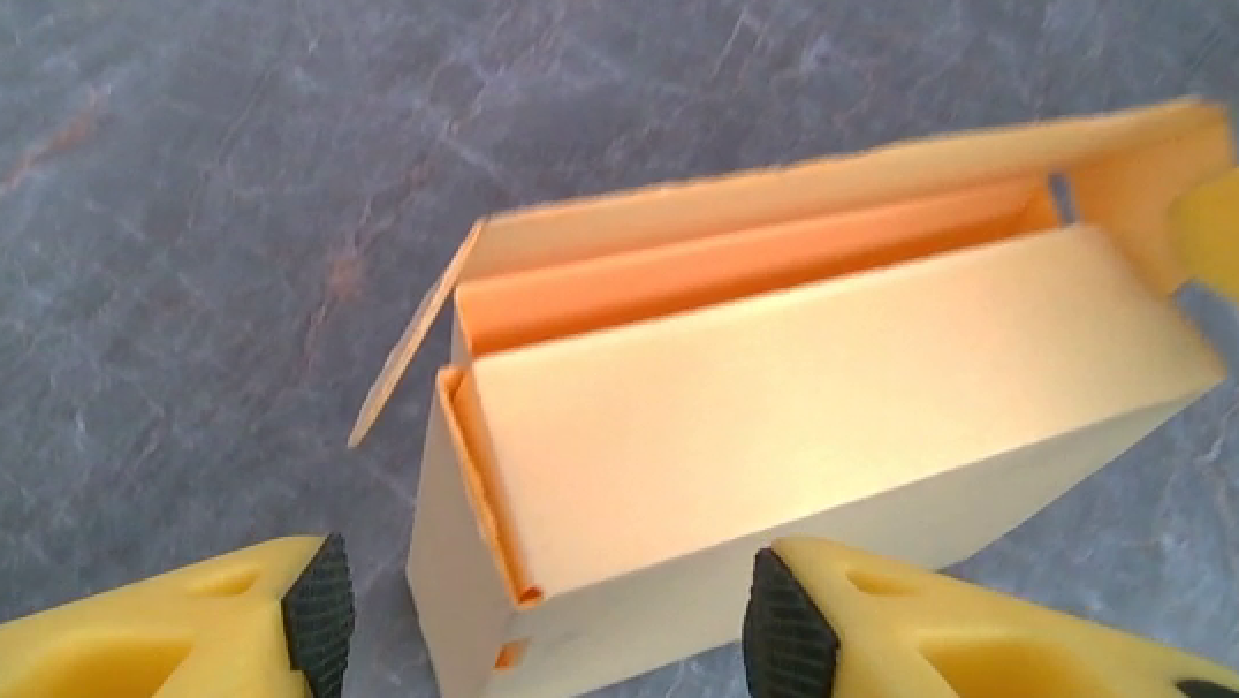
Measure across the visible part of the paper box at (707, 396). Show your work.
True size ≈ 15.8 cm
Edge pixels: (419, 495), (1171, 238)
Size in pixels = √((1171 - 419)² + (495 - 238)²) = 795 px
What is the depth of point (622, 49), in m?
0.344
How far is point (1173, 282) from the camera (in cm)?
18.0
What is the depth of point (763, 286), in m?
0.183
